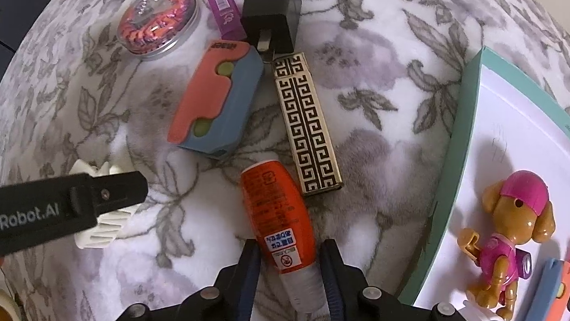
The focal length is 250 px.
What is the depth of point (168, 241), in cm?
13.7
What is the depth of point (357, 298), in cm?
7.5
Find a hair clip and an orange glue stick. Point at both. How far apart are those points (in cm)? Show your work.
Hair clip: pixel (96, 238), depth ≈ 11.8 cm
Orange glue stick: pixel (280, 212), depth ≈ 11.1 cm
Offset in the image plane ≈ 11.7 cm
Depth offset = 11.8 - 11.1 = 0.7 cm
Distance = √(offset in the image plane² + depth offset²) = √(11.7² + 0.7²) = 11.7 cm
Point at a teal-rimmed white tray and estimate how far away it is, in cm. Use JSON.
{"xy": [458, 139], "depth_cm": 11.0}
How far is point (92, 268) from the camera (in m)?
0.141
